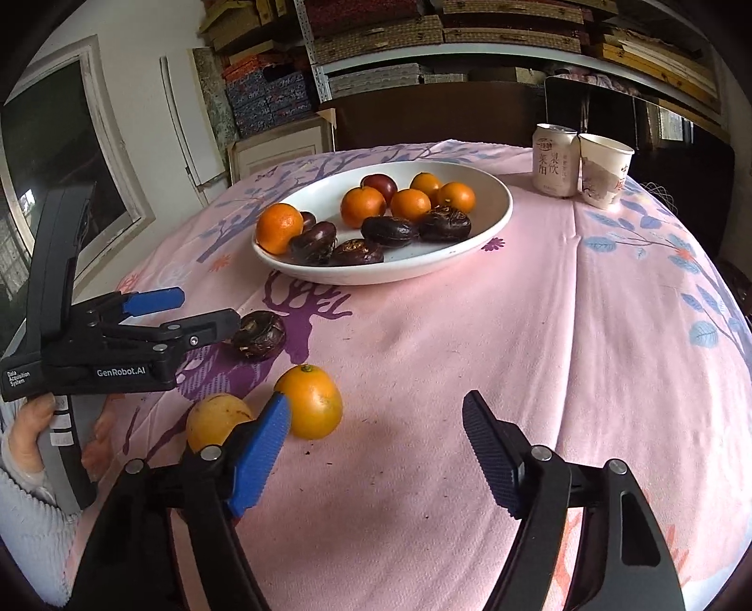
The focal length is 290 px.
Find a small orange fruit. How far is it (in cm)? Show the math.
Location: (312, 401)
Opposite edges: (296, 365), (325, 437)
Size in the image = sqrt((325 - 296)**2 + (437 - 365)**2) = 78 px
True size ~ 3.8 cm
Depth = focal length * true size / size in the image = 290 * 3.8 / 78 = 14.1 cm
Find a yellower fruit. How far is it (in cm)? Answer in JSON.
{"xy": [214, 420], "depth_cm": 12.5}
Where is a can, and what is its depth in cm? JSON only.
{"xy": [555, 159], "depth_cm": 25.7}
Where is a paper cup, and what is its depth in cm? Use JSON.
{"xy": [603, 169], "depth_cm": 21.8}
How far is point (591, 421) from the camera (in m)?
0.113
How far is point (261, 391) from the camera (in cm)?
17.2
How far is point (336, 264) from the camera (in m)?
0.207
